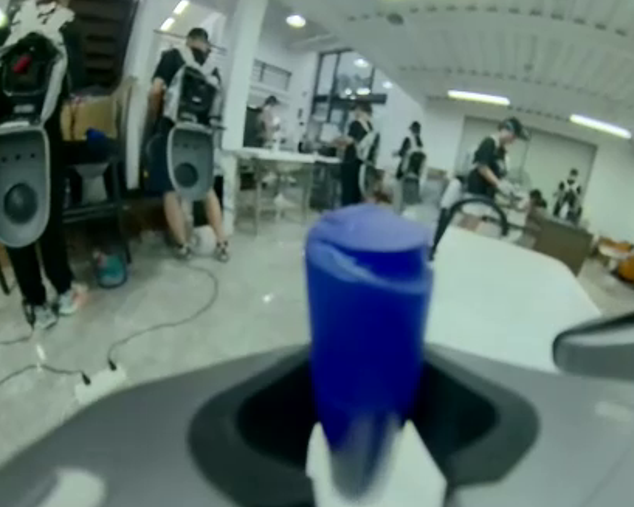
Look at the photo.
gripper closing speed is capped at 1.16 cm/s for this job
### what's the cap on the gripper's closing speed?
the closing speed is capped at 1.16 cm/s.

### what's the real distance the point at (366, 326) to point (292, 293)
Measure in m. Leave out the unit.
1.44

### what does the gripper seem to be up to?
holding or handling a blue cylindrical object

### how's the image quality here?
bright but soft and a bit blurry

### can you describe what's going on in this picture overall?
a blue cylindrical object is right in front of the camera, above a dark grey surface. behind it is a bright indoor workspace with white tables and several people standing around, some wearing backpack-like gear. there are cables on the shiny floor and lights on the ceiling.

